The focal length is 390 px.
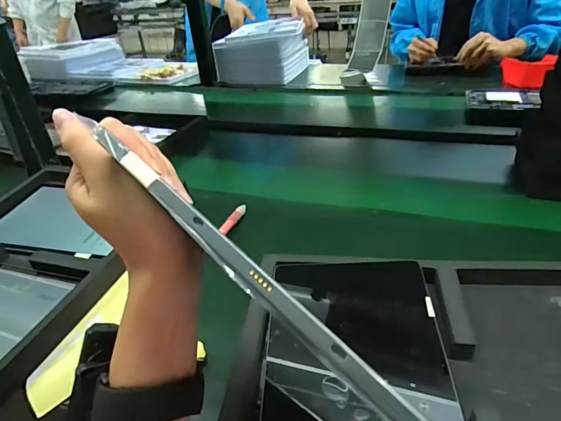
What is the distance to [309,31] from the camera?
1.551 metres

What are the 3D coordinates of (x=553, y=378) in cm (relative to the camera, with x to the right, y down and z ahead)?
(24.7, 15.2, 35.5)

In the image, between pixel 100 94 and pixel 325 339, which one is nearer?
pixel 325 339

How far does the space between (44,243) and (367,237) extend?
55.7 centimetres

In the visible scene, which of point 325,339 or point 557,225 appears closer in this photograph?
point 325,339

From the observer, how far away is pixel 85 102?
1.393m

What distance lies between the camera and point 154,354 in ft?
0.726

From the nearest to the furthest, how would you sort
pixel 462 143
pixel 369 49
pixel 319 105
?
pixel 462 143 < pixel 369 49 < pixel 319 105

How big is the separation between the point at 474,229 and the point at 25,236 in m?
0.715

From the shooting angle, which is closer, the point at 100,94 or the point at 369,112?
the point at 369,112

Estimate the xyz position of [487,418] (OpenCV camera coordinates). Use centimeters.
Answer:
(16.5, 16.6, 31.3)

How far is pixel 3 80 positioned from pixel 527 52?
146.5 cm

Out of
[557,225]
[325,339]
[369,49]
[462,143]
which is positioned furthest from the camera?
[369,49]

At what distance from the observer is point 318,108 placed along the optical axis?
135.5 cm

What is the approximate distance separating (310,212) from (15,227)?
19.31 inches

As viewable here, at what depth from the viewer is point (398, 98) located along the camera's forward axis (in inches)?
48.83

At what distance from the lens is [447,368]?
1.153 ft

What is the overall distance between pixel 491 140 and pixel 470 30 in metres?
0.596

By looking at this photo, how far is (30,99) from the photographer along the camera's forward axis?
2.385 feet

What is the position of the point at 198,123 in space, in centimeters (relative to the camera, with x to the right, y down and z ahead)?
(-19.5, -20.7, 93.8)

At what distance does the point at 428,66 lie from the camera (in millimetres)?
1381

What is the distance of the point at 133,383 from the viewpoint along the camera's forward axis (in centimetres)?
22.0

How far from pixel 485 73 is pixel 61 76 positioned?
1.594m
